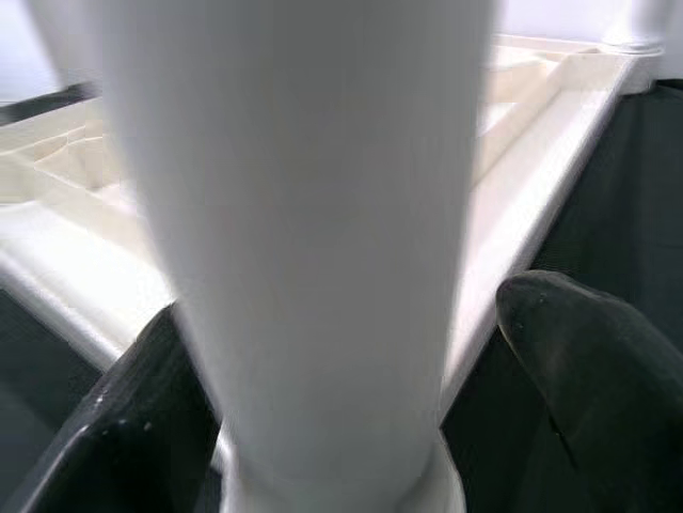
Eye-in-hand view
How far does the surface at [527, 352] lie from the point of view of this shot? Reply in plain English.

3.3 inches or so.

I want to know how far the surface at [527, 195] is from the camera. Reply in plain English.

The depth is 8.6 inches.

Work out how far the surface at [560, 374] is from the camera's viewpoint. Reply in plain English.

Its depth is about 2.9 inches.

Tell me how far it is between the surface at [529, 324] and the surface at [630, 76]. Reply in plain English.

roughly 13.6 inches

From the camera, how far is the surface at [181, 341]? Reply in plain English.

Roughly 2.6 inches from the viewpoint.

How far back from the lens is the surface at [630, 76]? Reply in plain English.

The camera is 13.1 inches from the surface at [630, 76].

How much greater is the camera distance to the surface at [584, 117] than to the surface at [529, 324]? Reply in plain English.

The surface at [584, 117] is farther by 7.7 inches.

